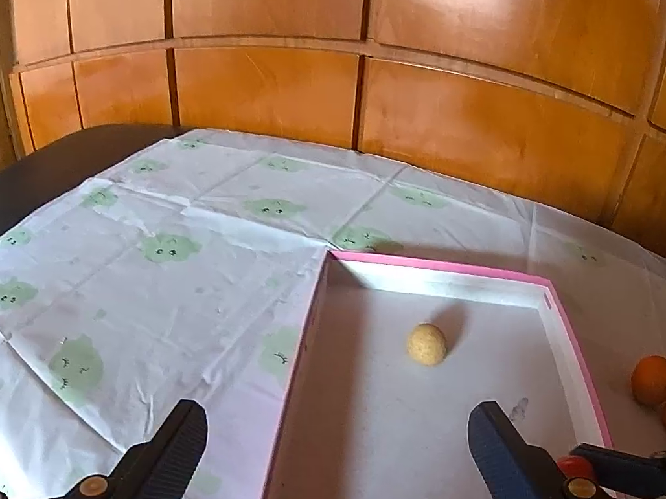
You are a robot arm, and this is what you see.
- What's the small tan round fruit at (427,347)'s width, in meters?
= 0.027
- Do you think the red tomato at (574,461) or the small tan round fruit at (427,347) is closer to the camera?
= red tomato
